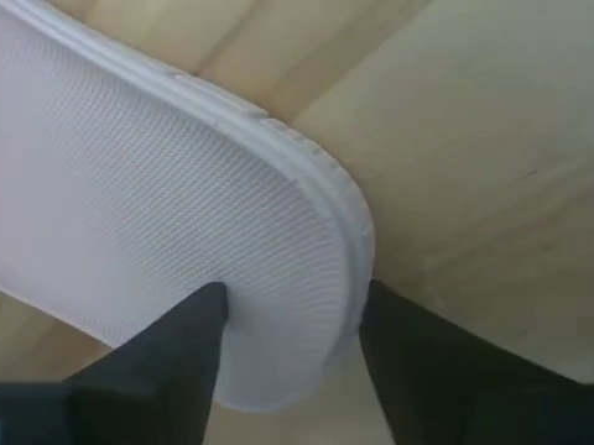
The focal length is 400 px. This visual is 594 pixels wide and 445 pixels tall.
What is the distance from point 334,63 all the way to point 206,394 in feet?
0.250

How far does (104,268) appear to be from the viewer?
0.392 ft

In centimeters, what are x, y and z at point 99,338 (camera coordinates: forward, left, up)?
(12.9, 6.7, -3.9)

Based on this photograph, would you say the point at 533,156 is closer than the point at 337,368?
Yes

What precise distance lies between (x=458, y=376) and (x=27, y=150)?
0.127 meters

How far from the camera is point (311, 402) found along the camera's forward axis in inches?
4.59

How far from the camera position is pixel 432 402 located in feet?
0.239

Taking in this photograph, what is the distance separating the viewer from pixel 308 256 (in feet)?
0.312

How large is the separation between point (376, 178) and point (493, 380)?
0.048 meters

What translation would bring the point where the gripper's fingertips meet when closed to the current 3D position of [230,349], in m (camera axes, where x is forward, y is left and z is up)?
(0.002, 0.018, -0.016)

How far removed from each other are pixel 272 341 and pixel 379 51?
0.243 feet

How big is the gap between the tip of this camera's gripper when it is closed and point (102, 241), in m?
0.060

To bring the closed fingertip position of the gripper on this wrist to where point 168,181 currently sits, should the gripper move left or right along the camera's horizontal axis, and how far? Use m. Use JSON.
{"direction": "left", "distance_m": 0.033}

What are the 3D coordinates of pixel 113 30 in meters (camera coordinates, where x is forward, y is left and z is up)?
(0.103, 0.049, 0.051)

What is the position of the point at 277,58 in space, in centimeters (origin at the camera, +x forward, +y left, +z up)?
(9.3, 0.5, 3.8)

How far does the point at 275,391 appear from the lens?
109 millimetres

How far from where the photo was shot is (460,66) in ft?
0.274

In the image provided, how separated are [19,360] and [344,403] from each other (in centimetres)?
13.5

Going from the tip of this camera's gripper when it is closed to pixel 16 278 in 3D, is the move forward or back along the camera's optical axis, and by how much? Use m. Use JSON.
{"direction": "forward", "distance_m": 0.025}

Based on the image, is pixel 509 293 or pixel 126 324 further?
pixel 126 324

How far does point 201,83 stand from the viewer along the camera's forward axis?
96 mm

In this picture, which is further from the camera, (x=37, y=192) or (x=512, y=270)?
(x=37, y=192)

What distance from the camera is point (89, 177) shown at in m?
0.111

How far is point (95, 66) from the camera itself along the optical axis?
0.324 feet

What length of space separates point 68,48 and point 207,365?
0.088 m
